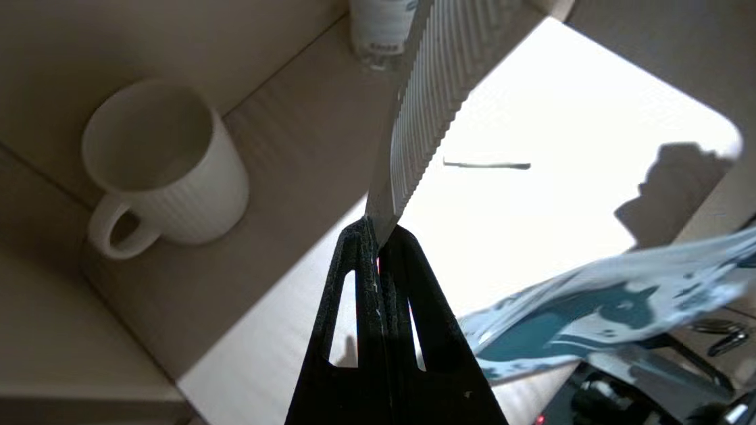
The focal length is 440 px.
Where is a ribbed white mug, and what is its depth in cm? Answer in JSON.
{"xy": [161, 159], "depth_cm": 33.4}
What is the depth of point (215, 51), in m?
0.35
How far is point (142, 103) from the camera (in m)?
0.31
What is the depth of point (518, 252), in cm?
34.0
